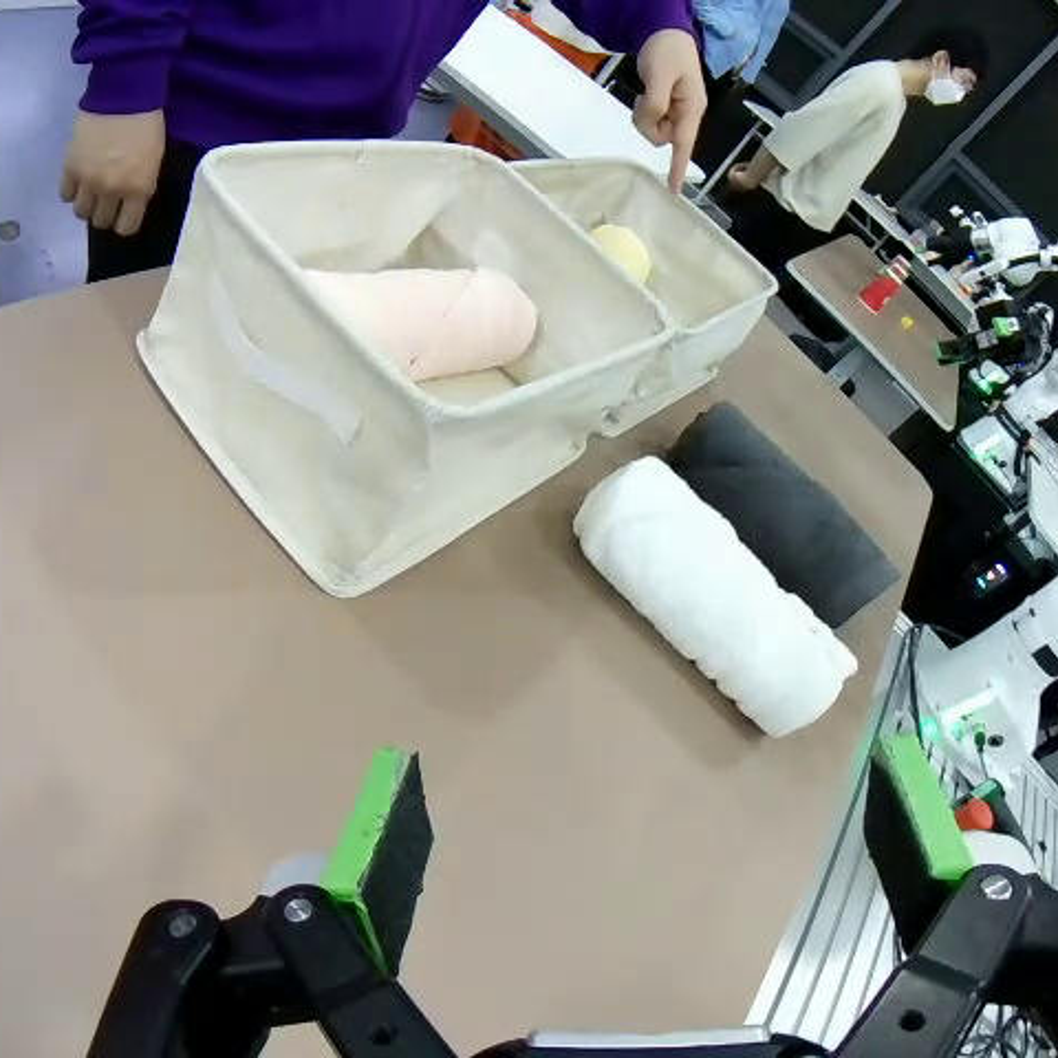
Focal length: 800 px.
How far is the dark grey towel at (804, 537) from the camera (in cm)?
65.7
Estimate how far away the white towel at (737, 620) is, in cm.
51.8
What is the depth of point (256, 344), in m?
0.37
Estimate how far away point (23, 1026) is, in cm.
19.0
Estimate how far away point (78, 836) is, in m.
0.25
